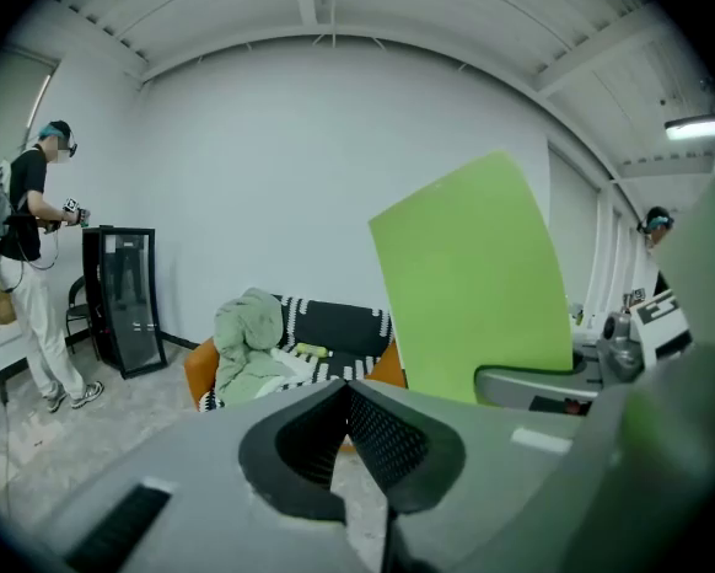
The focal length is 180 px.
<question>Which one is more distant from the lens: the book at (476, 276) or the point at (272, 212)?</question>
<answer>The point at (272, 212) is deeper.</answer>
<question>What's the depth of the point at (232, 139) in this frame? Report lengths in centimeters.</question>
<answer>The depth is 96.7 cm.</answer>
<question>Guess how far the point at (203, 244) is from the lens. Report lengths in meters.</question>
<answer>About 1.086 m.</answer>
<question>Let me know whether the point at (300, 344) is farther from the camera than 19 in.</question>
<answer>Yep</answer>
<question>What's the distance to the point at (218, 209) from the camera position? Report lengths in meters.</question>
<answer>1.050 m, roughly.</answer>
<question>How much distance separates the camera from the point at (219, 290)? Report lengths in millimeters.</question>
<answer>1151 mm.</answer>
